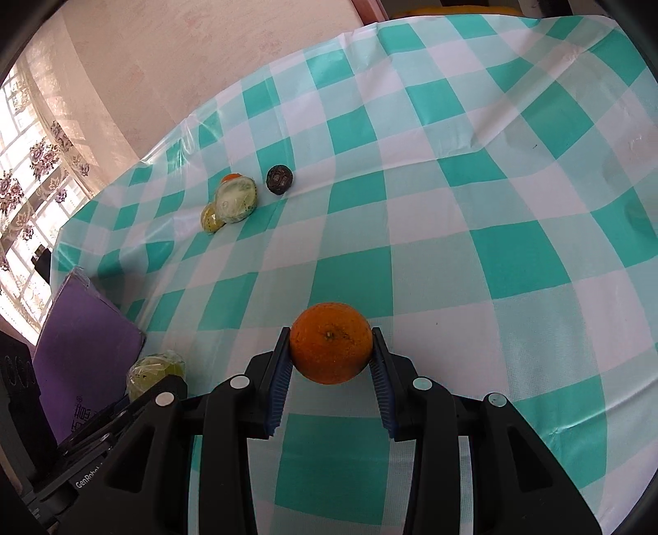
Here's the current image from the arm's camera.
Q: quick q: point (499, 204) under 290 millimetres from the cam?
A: yes
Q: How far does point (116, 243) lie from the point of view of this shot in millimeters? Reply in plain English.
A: The camera depth at point (116, 243) is 337 millimetres.
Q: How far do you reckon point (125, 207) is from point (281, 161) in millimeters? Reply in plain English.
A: Measured point to point, point (125, 207) and point (281, 161) are 355 millimetres apart.
